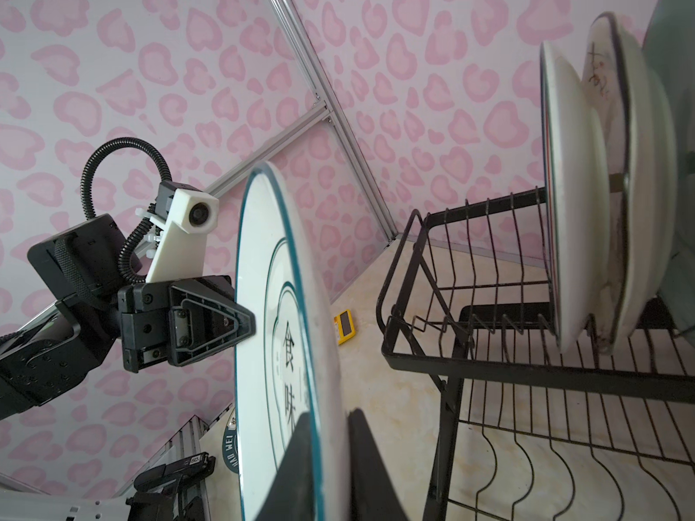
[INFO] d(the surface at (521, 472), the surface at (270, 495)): 400 millimeters.
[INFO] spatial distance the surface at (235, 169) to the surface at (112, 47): 292 millimeters.
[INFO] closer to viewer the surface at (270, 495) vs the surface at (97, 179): The surface at (270, 495).
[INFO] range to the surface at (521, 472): 346 millimeters.
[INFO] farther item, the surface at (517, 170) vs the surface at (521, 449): The surface at (517, 170).
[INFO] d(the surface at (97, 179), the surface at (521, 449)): 811 millimeters.
